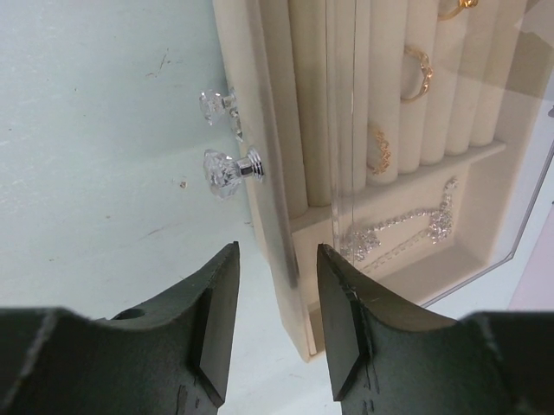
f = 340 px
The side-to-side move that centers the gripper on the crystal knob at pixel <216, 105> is 3.5 centimetres left.
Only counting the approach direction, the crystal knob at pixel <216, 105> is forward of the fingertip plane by 8.3 centimetres.
